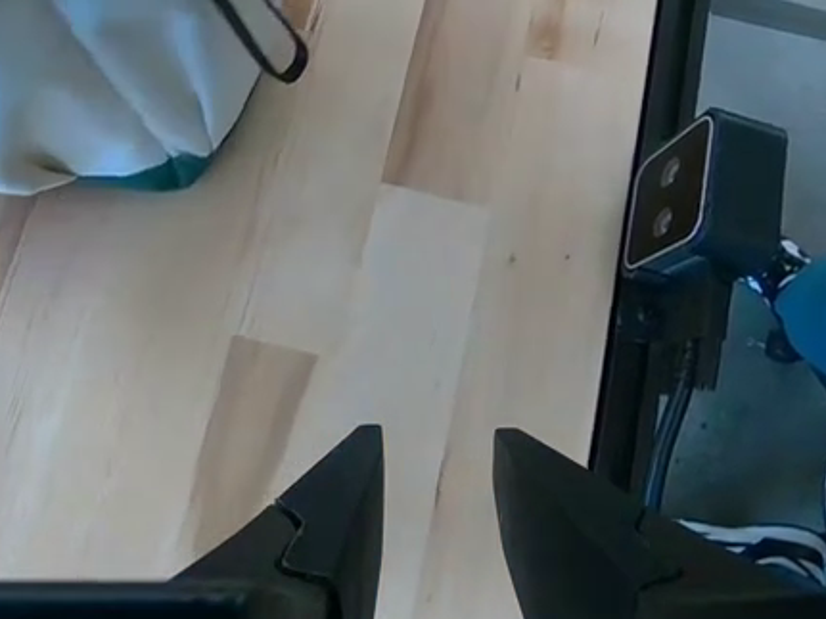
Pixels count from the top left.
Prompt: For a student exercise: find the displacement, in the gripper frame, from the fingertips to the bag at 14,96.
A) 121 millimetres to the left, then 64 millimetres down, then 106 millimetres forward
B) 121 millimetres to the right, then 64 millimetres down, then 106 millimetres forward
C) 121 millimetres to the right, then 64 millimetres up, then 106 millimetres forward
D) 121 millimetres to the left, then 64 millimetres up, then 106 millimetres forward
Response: D

